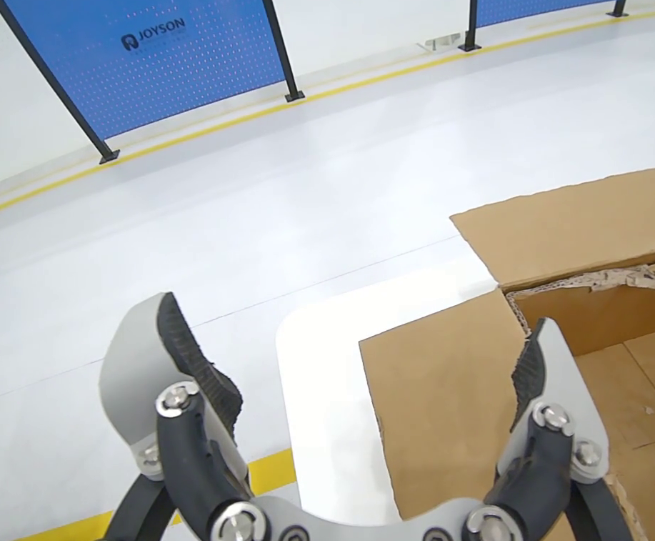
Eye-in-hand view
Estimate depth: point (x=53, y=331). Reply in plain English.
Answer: Point (x=53, y=331) appears at a camera distance of 60.2 inches.
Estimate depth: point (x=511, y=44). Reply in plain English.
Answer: Point (x=511, y=44) appears at a camera distance of 102.4 inches.
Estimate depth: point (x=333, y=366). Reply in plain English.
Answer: Point (x=333, y=366) appears at a camera distance of 16.5 inches.
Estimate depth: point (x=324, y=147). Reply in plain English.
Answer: Point (x=324, y=147) appears at a camera distance of 83.0 inches.
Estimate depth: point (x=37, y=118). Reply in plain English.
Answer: Point (x=37, y=118) appears at a camera distance of 95.7 inches.
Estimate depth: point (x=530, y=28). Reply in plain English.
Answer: Point (x=530, y=28) appears at a camera distance of 105.7 inches.
